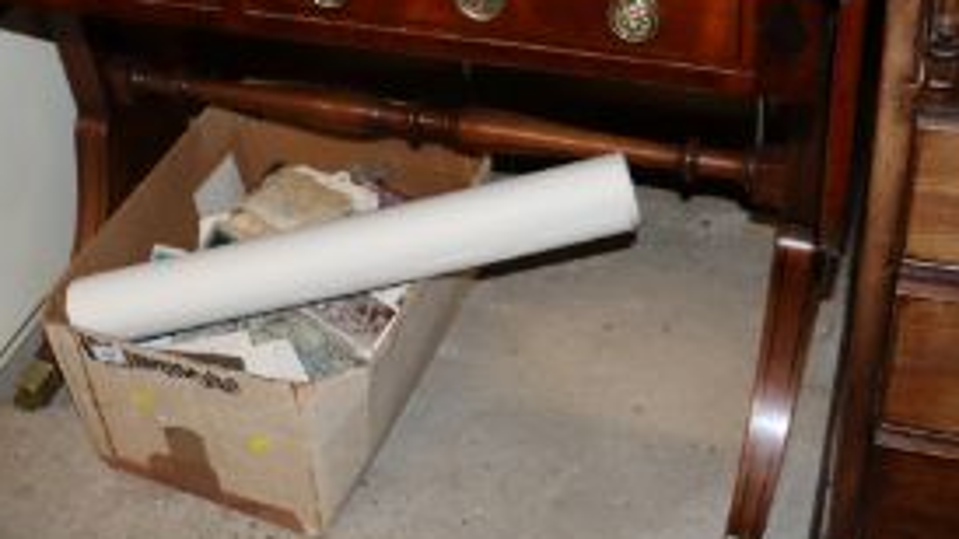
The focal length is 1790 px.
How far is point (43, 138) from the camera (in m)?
1.992
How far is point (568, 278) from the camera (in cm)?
196.0
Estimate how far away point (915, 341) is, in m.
1.303
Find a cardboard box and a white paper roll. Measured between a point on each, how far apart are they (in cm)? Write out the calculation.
Cardboard box: at (239, 407), depth: about 160.2 cm
White paper roll: at (362, 250), depth: about 164.1 cm
Gap in the image plane: about 17.6 cm
Depth gap = 164.1 - 160.2 = 3.9 cm
Straight-line distance = sqrt(gap in the image plane^2 + depth gap^2) = sqrt(17.6^2 + 3.9^2) = 18.0 cm
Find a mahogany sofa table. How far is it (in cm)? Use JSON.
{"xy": [386, 8], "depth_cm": 137.0}
